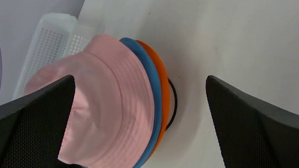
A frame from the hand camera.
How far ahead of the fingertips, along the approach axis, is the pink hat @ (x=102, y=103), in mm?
The pink hat @ (x=102, y=103) is 62 millimetres ahead.
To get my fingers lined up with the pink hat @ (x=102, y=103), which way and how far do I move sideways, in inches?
Should be 2.1 inches to the left.
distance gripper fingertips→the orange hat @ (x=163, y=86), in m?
That's about 0.229 metres.
